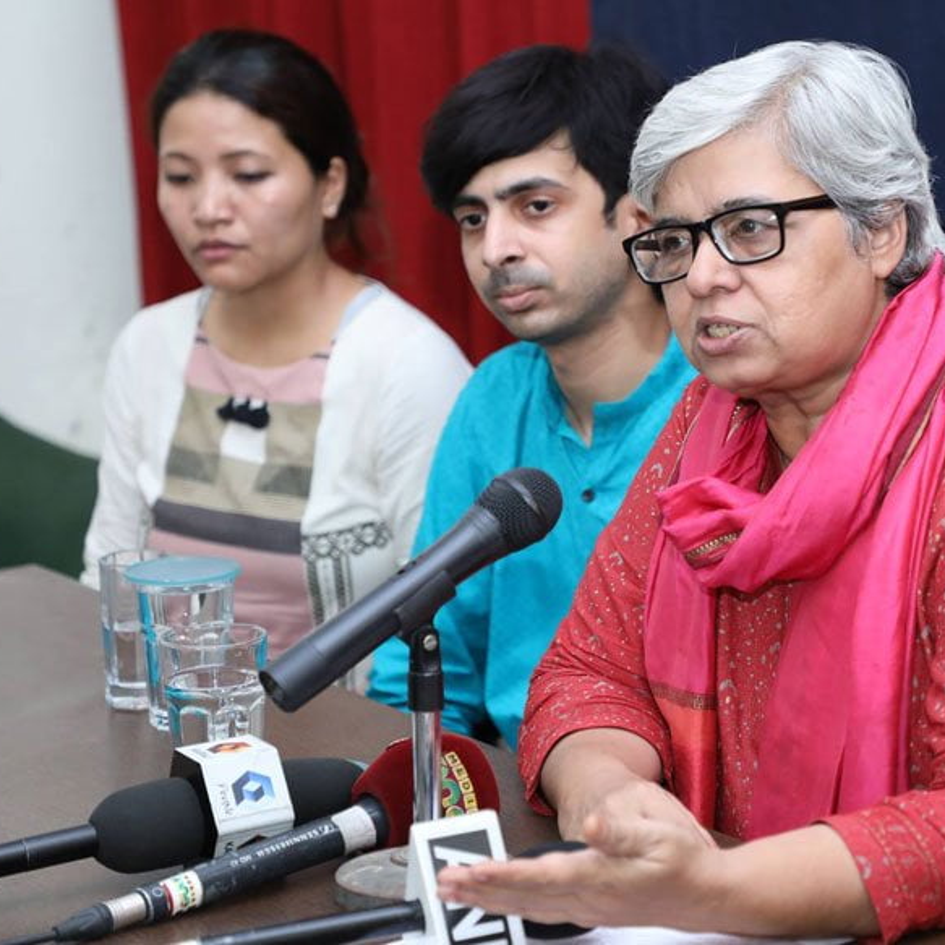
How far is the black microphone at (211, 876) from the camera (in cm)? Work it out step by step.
Opposite edges: (51, 934), (412, 814)
Actual size parallel to the image plane: about 23.8 cm
Apparent size = sqrt((412 - 51)^2 + (934 - 814)^2) = 380 px
Focal length: about 3570 px
Depth = focal length * actual size / apparent size = 3570 * 23.8 / 380 = 223.6 cm
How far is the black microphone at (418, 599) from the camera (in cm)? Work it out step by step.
Opposite edges: (276, 707), (552, 479)
Actual size parallel to the image plane: about 21.5 cm
Apparent size = sqrt((552 - 276)^2 + (707 - 479)^2) = 358 px
Depth = focal length * actual size / apparent size = 3570 * 21.5 / 358 = 214.4 cm
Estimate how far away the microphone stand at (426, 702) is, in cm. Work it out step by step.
Opposite edges: (432, 624), (345, 906)
Actual size parallel to the image plane: about 18.2 cm
Apparent size = sqrt((432 - 345)^2 + (906 - 624)^2) = 295 px
Depth = focal length * actual size / apparent size = 3570 * 18.2 / 295 = 220.3 cm
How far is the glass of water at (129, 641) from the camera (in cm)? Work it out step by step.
Opposite edges: (126, 550), (122, 711)
Actual size parallel to the image plane: about 11.8 cm
Apparent size = sqrt((126 - 122)^2 + (711 - 550)^2) = 161 px
Depth = focal length * actual size / apparent size = 3570 * 11.8 / 161 = 261.7 cm
